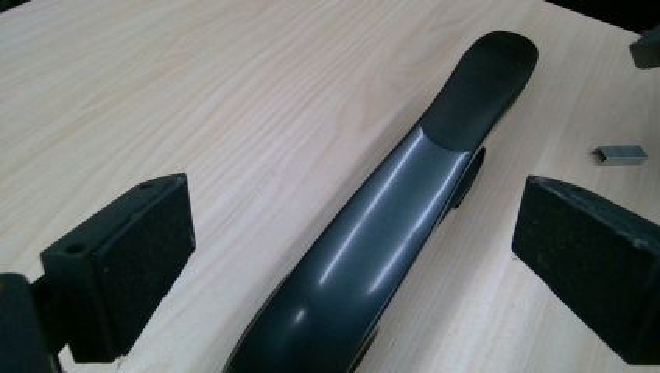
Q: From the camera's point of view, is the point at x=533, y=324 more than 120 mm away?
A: yes
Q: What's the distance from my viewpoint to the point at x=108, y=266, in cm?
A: 6.2 cm
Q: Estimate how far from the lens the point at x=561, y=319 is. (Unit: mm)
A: 196 mm
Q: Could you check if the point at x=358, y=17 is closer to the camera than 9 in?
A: no
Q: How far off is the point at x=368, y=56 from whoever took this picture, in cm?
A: 31.6 cm
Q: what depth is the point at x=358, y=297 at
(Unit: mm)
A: 129 mm
